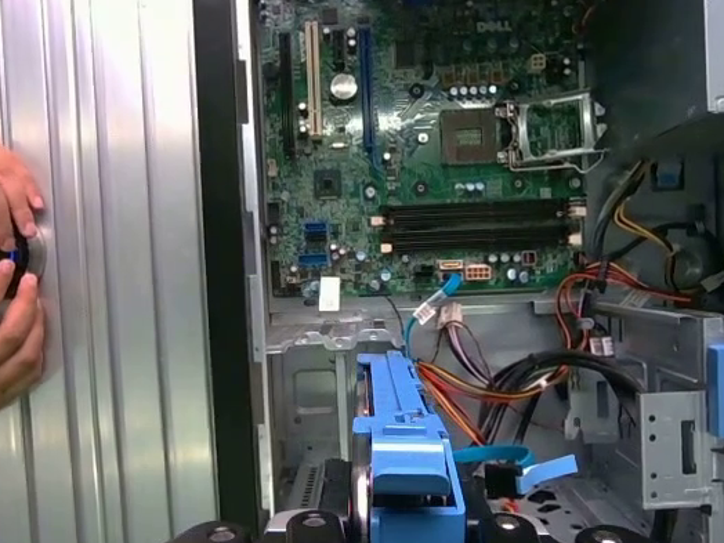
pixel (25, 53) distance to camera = 0.443 m
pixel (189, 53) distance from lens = 0.443 m
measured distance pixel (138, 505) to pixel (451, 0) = 0.479 m
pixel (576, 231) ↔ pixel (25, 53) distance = 0.462 m
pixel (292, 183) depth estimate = 0.424 m
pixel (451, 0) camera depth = 0.422 m
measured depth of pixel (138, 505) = 0.449 m
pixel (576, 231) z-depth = 0.403 m
